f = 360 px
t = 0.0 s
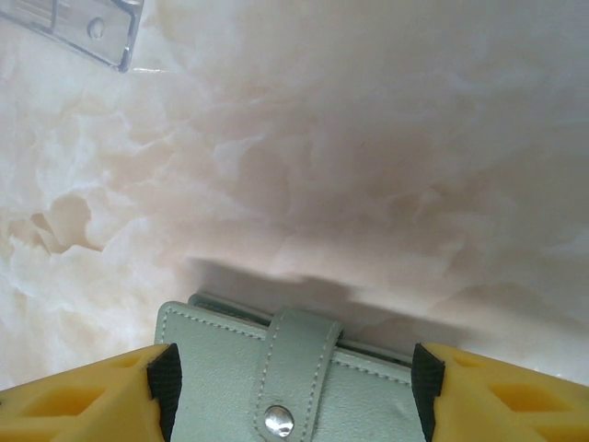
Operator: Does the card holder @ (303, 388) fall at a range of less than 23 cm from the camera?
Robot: Yes
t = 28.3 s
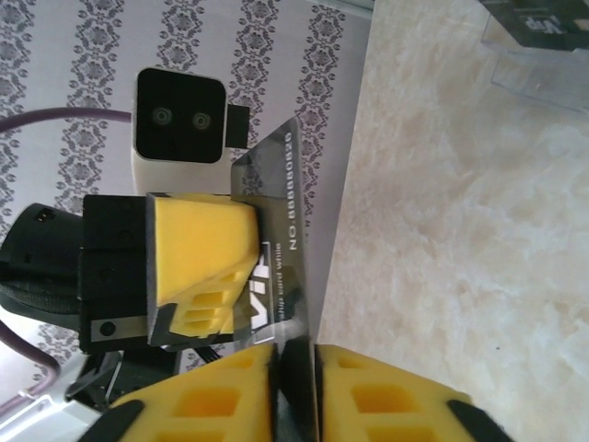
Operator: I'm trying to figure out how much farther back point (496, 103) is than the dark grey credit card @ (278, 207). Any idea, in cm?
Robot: 22.9 cm
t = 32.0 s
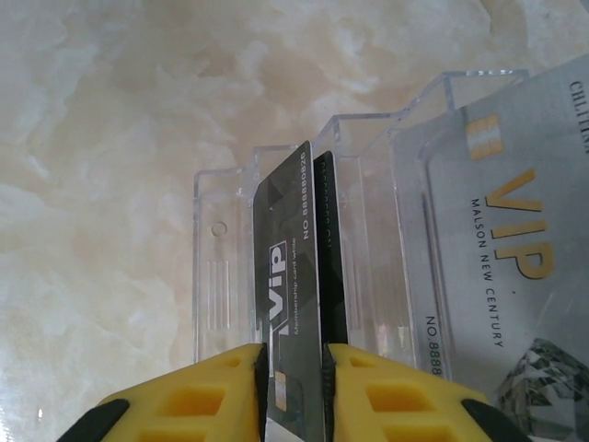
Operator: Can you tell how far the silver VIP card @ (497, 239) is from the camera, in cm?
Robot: 9.2 cm
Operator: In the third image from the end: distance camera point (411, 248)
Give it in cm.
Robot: 11.4 cm
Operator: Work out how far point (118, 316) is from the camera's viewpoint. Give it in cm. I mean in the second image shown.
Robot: 16.1 cm
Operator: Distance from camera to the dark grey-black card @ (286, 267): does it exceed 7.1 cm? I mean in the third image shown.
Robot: Yes
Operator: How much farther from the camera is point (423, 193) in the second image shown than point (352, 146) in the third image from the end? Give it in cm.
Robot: 29.5 cm
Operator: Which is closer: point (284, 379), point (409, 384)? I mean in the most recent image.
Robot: Point (409, 384)
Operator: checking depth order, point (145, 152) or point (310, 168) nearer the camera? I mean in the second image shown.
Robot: Point (145, 152)
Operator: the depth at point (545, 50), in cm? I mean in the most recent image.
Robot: 22.1 cm
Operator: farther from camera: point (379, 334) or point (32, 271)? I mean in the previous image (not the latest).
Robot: Point (379, 334)
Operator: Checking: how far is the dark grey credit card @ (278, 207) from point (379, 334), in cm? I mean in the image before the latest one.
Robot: 41.2 cm
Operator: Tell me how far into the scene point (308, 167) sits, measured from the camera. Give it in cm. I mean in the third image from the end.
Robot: 12.2 cm
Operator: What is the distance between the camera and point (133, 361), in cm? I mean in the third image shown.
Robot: 15.8 cm
